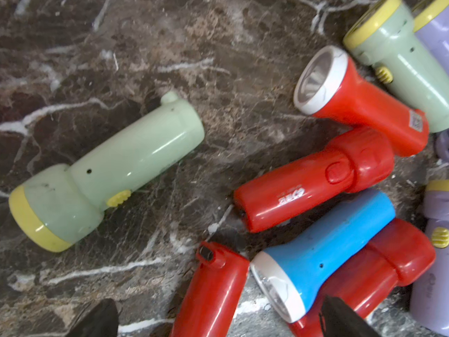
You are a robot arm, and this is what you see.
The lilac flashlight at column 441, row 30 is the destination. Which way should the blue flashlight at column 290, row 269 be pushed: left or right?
right

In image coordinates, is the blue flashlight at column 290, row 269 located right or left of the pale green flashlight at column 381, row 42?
left

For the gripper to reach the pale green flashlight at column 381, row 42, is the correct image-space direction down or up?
up

